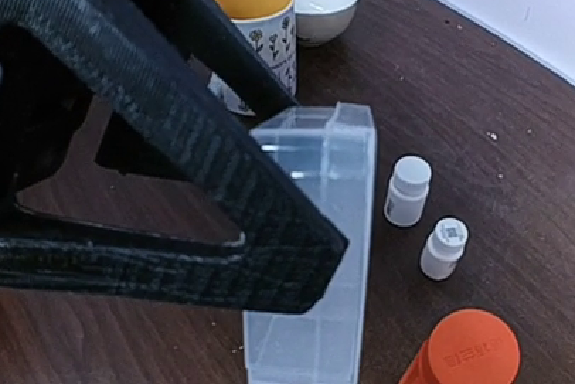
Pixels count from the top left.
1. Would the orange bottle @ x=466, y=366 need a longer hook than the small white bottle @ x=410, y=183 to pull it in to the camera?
No
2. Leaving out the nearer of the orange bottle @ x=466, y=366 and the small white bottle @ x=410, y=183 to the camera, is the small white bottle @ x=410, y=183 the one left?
Yes
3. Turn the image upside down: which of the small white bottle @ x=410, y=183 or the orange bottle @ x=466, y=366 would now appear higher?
The orange bottle
